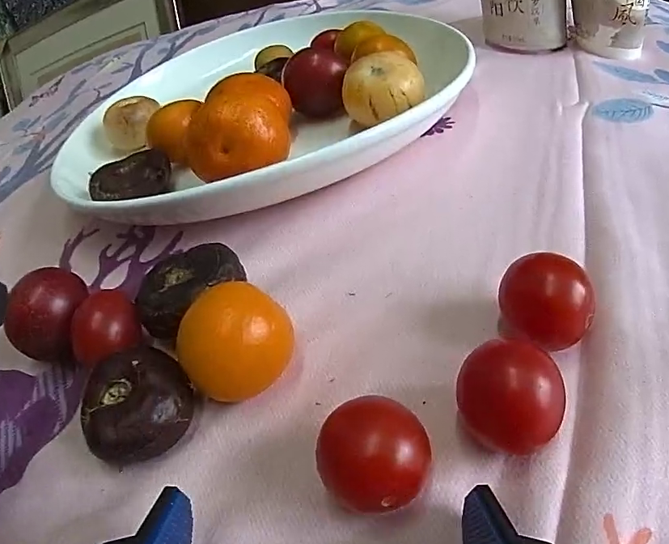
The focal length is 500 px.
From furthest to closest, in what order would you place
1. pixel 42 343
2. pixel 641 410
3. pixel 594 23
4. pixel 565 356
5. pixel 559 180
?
pixel 594 23, pixel 559 180, pixel 42 343, pixel 565 356, pixel 641 410

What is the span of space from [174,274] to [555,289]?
0.131 meters

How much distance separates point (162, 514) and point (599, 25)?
1.243 feet

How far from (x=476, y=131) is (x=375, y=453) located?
0.191 metres

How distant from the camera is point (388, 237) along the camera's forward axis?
200 millimetres

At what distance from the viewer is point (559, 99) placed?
262mm

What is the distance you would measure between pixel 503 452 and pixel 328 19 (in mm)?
348

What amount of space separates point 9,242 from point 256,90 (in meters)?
0.196

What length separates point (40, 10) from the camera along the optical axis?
121.2cm

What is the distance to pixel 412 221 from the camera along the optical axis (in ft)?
0.670

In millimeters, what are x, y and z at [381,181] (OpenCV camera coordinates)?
(21, -42, 228)

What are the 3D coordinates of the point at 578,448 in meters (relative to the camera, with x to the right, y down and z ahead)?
(0.068, 0.046, 0.119)

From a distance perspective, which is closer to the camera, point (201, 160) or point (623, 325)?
point (623, 325)

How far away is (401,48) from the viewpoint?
0.262m

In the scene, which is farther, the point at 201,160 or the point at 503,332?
the point at 201,160

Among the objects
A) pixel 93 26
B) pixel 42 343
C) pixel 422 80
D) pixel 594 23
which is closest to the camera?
pixel 42 343

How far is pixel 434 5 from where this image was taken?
43.6 centimetres

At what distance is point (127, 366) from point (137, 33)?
1.228 metres

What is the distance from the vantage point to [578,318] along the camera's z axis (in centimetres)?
13.3

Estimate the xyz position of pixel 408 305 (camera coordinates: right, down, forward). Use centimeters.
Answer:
(2.6, 1.1, 17.2)

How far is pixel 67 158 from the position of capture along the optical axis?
0.279 m

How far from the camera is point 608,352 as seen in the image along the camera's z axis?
13.8 centimetres

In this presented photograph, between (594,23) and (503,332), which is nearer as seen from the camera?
(503,332)
